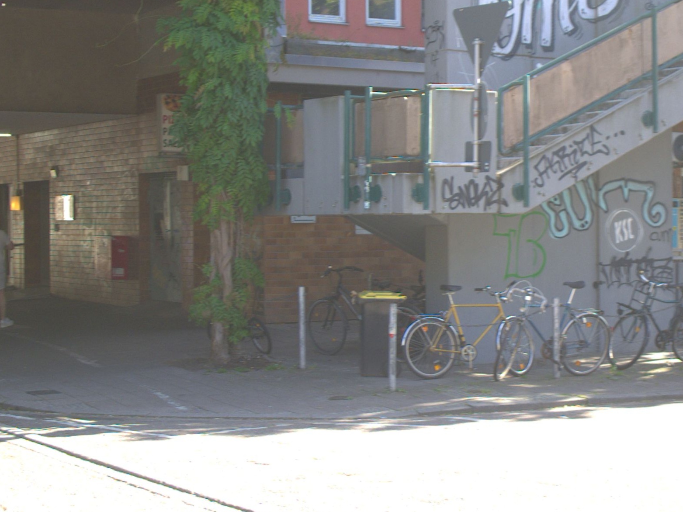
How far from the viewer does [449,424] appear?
1318 cm

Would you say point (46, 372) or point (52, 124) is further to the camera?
point (52, 124)

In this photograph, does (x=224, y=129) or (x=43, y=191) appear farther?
(x=43, y=191)

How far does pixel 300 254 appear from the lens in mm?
21501

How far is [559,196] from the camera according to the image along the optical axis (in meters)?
16.3

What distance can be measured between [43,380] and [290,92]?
623cm

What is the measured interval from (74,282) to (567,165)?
14.6 metres

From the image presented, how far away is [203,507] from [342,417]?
4953 mm

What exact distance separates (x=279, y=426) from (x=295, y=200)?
453 centimetres

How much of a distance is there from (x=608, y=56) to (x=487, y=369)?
148 inches

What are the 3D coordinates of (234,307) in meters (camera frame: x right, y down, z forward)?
(-1.22, 0.58, 17.18)

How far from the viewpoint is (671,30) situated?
17168 mm

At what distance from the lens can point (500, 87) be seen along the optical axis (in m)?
17.6

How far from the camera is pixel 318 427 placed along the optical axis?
1343 centimetres

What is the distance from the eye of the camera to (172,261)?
991 inches

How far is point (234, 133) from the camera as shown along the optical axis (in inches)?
671

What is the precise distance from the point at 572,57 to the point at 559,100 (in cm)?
208

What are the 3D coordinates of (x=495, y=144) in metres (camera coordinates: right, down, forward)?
(1.61, -1.16, 15.62)

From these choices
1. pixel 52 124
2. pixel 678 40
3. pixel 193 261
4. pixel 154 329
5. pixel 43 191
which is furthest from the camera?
pixel 43 191

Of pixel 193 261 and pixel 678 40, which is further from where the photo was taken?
pixel 193 261

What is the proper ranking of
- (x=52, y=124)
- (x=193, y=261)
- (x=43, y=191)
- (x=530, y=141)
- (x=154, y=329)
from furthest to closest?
(x=43, y=191)
(x=52, y=124)
(x=193, y=261)
(x=154, y=329)
(x=530, y=141)

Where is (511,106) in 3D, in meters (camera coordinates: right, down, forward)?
(1.82, -1.59, 16.02)

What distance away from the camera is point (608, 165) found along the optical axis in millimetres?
16679
